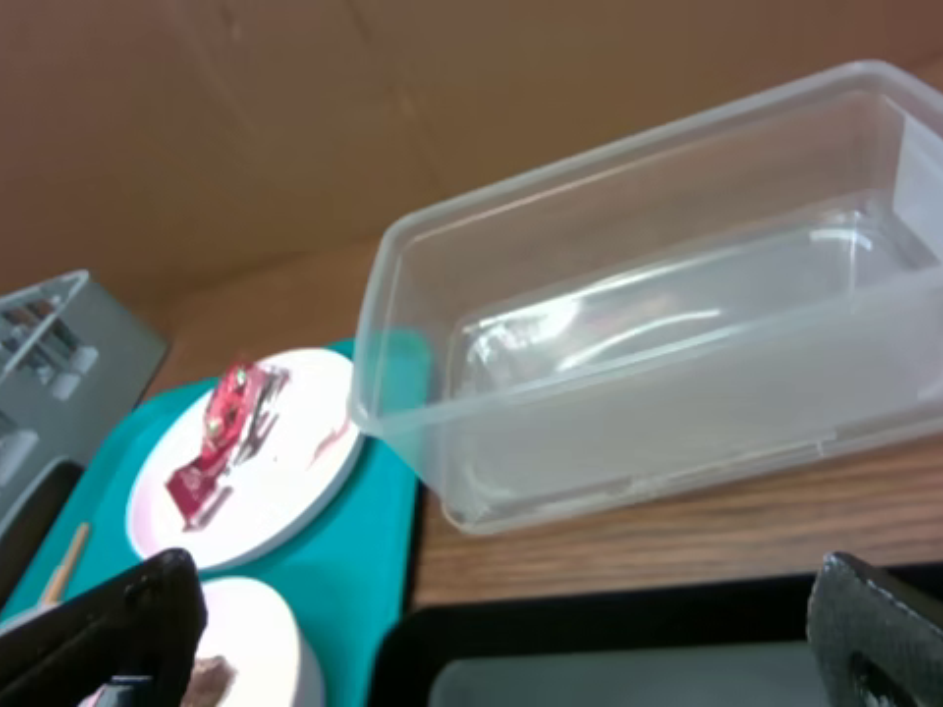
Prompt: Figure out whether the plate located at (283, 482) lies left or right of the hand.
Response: left

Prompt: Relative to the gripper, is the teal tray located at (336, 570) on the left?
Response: Yes.

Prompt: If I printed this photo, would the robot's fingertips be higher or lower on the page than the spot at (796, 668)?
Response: Higher.

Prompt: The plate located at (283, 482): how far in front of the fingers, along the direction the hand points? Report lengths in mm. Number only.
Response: 284

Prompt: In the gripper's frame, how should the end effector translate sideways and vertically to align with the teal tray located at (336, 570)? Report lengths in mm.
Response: left by 98 and down by 199

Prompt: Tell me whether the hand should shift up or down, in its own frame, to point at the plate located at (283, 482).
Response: down

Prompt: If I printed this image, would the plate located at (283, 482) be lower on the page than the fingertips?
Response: No.

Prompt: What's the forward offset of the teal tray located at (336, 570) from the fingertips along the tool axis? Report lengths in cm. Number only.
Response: 21

